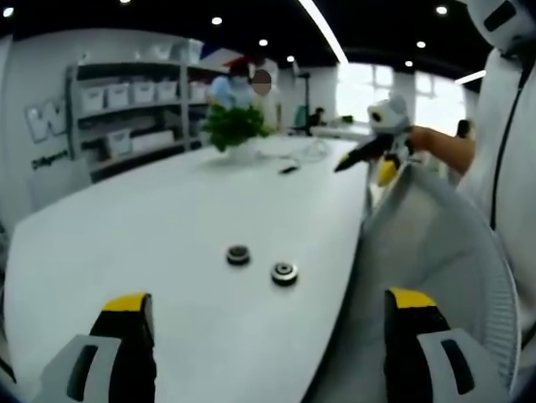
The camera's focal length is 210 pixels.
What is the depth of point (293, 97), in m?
5.06
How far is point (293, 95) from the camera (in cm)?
504.1
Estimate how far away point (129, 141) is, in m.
1.97
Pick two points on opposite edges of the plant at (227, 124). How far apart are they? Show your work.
Real size ≈ 26.9 cm
Endpoints: (207, 131), (261, 113)
Apparent size = √((261 − 207)² + (131 − 113)²) = 57 px
